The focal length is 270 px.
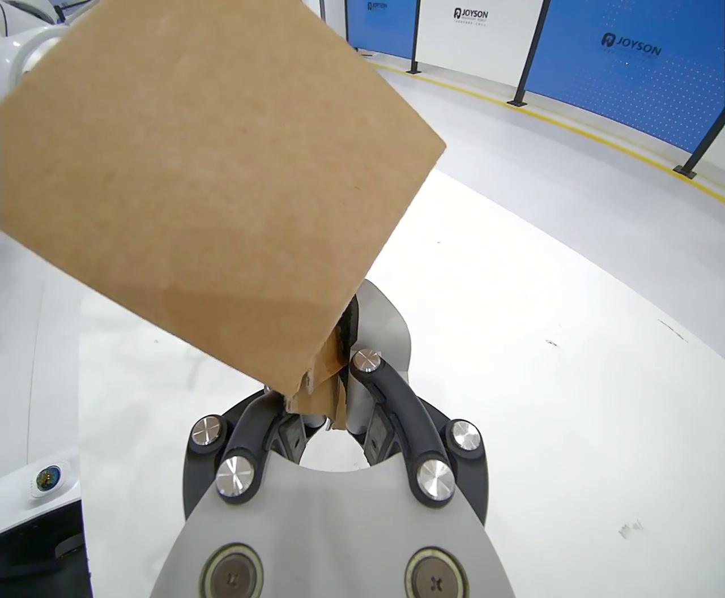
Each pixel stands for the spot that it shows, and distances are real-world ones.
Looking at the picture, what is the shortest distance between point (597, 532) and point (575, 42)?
294.1cm

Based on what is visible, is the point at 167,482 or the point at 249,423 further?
the point at 167,482

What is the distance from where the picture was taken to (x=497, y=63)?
2285 millimetres

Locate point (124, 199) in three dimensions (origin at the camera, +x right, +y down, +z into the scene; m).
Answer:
(-0.042, -0.019, 0.053)

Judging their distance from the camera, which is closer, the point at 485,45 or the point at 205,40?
the point at 205,40

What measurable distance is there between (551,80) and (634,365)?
9.371 ft

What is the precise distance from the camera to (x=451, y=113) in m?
2.28

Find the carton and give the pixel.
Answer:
(214, 169)

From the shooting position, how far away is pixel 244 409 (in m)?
0.08

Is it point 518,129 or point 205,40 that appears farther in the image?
point 518,129

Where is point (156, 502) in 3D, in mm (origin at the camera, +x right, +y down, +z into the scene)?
(-149, 165, 214)

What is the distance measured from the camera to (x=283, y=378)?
0.07m

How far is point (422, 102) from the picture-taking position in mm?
2515

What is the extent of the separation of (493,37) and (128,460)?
348.8 cm

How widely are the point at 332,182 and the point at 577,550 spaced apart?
0.29 meters

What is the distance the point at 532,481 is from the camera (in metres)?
0.20

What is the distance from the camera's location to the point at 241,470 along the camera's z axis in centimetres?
6.0

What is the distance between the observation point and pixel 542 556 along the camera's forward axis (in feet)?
0.57
